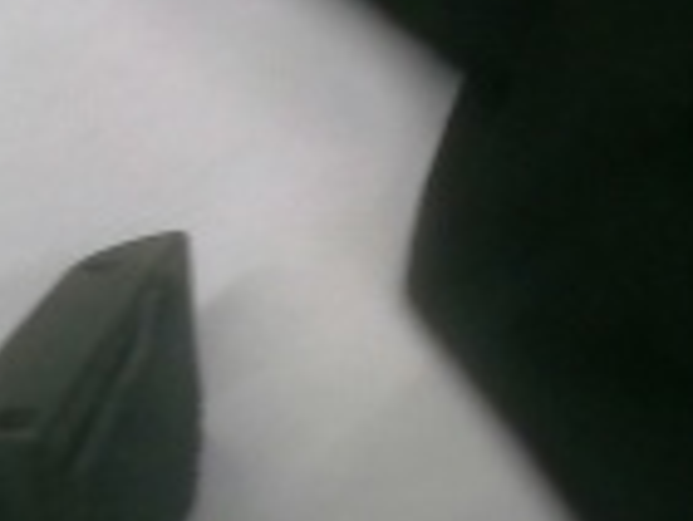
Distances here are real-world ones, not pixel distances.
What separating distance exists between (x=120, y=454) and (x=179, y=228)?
34 mm

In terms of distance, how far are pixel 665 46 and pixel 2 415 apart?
0.300 ft

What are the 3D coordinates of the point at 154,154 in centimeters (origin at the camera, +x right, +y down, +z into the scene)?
(-2.1, -1.2, 11.8)

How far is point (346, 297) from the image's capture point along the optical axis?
0.337ft

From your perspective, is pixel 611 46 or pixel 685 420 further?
pixel 611 46

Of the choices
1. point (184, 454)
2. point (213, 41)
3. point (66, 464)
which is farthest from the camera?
point (213, 41)

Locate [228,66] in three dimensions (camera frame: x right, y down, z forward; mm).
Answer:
(-12, -21, 114)

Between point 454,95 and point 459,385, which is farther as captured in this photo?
point 454,95

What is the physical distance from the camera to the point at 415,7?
12.4 cm

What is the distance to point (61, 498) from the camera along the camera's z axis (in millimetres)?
67

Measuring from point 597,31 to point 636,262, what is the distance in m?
0.030

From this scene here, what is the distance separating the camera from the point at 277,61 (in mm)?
117

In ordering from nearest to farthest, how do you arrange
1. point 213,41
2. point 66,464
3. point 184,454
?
1. point 66,464
2. point 184,454
3. point 213,41

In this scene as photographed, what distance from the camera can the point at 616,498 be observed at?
0.098 m

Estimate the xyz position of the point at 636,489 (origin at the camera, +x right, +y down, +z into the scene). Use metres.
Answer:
(0.027, 0.021, 0.099)

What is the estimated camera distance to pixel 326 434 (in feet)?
0.318

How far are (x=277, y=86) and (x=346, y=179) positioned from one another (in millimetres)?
13

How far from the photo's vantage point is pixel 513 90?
0.120 metres

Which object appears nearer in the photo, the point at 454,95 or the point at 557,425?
the point at 557,425

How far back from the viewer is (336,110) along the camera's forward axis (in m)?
0.115

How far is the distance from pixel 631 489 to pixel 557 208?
3.1cm

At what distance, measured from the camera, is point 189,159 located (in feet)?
0.358

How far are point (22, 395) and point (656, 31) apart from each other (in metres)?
0.090
